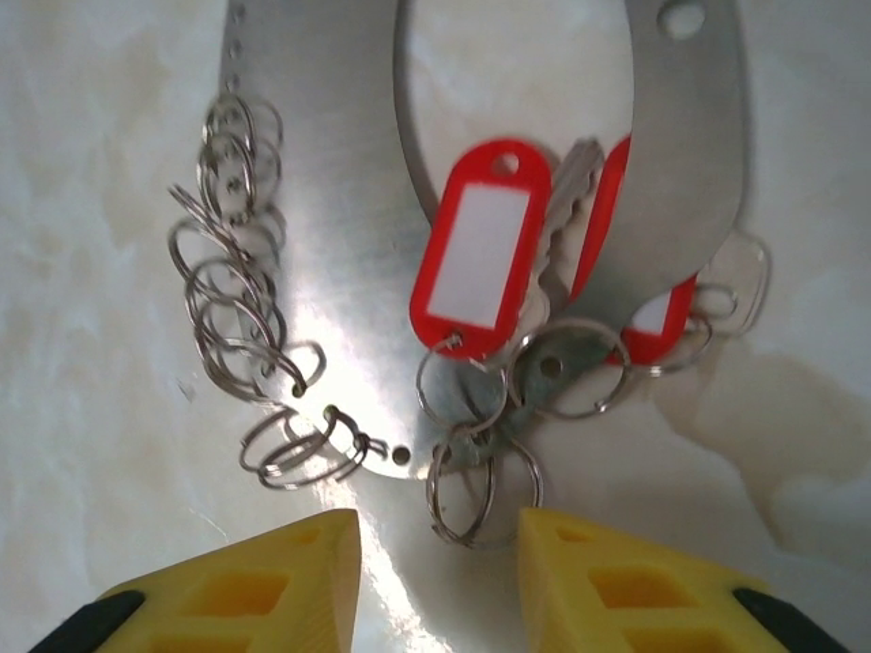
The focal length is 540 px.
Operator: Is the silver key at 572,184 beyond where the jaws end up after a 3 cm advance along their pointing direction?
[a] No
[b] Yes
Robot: b
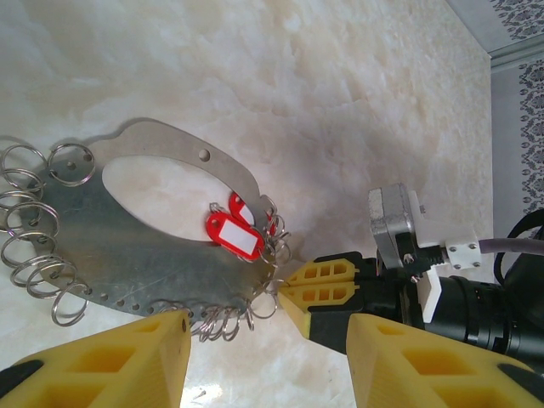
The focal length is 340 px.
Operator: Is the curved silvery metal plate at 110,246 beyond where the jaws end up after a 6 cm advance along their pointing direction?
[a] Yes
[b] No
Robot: a
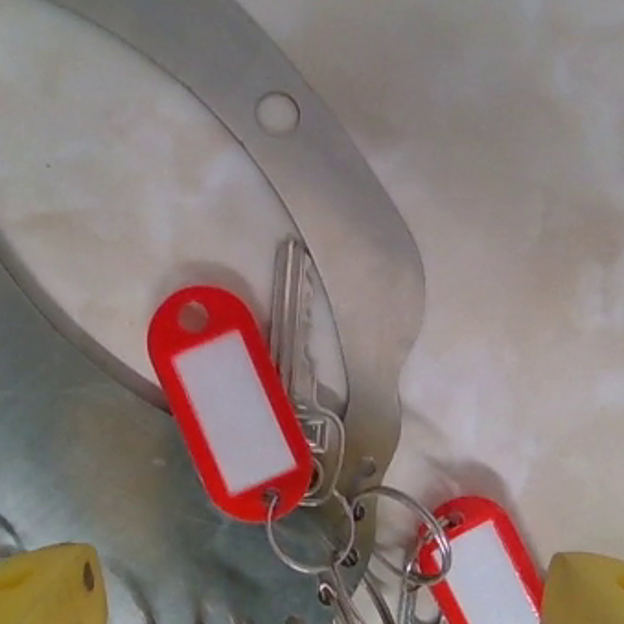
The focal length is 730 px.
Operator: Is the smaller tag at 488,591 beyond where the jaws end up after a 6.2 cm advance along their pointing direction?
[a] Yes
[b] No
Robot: b
